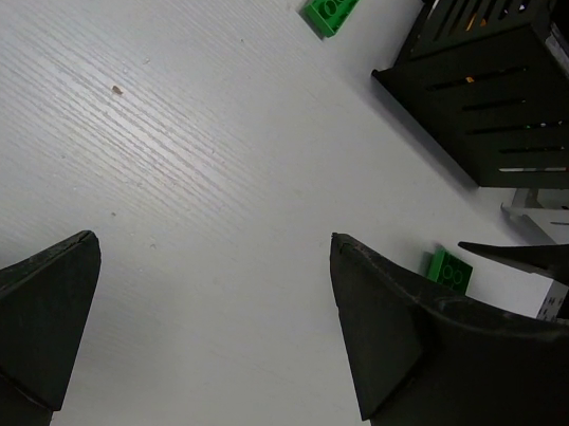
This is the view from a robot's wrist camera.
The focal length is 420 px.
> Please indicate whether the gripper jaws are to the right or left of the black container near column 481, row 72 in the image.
Left.
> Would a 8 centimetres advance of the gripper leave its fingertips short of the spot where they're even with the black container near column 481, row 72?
Yes.
